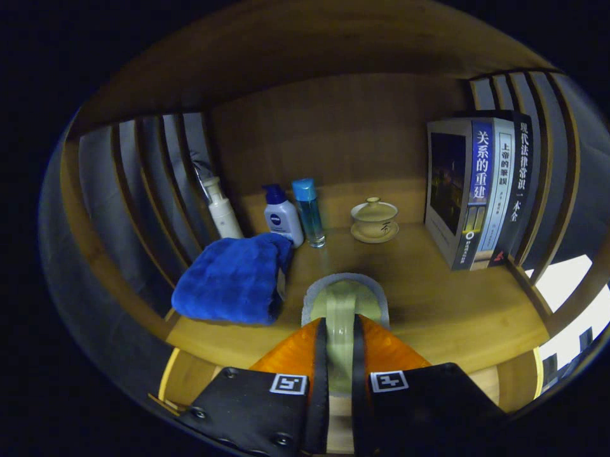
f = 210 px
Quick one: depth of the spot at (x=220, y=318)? 9.2 in
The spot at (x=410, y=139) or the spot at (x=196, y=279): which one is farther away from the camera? The spot at (x=410, y=139)
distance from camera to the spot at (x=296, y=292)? 11.9 in
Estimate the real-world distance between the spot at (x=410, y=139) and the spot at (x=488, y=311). 14.3 in
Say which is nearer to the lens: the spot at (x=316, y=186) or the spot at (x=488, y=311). The spot at (x=488, y=311)
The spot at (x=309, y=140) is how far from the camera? 14.9 in
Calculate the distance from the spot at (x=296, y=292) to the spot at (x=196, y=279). 6.1 in
